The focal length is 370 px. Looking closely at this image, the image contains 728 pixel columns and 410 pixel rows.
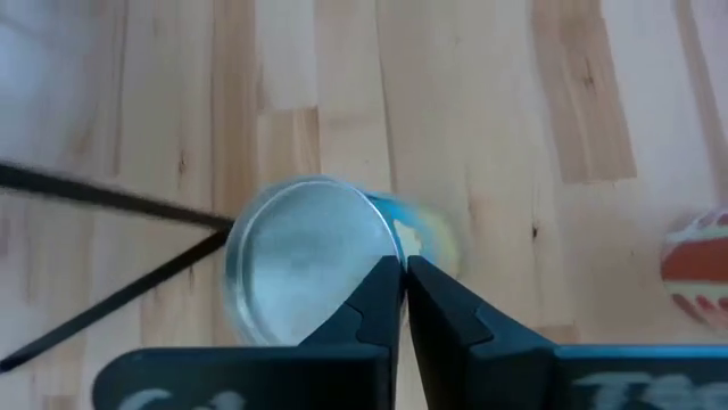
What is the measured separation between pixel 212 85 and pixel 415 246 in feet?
0.690

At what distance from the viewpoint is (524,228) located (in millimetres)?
201

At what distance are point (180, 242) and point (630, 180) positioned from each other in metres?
0.273

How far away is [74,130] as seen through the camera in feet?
0.928

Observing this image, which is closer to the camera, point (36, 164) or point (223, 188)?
point (223, 188)

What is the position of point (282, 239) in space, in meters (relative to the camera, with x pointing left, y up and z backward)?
(0.029, -0.010, -0.126)

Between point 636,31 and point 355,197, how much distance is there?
20.0 cm

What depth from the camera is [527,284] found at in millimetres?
196

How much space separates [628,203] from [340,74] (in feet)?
0.599

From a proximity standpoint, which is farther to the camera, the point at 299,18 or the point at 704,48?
the point at 299,18

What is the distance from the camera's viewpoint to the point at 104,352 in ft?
0.806

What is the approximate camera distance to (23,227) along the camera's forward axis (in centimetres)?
27.8

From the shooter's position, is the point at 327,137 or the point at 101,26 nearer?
the point at 327,137

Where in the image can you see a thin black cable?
(114, 205)

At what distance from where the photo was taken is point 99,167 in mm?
272

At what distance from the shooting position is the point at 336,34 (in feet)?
0.806

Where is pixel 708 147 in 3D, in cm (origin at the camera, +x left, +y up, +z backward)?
(-17.5, 3.2, -18.7)

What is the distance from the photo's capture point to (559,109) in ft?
0.678
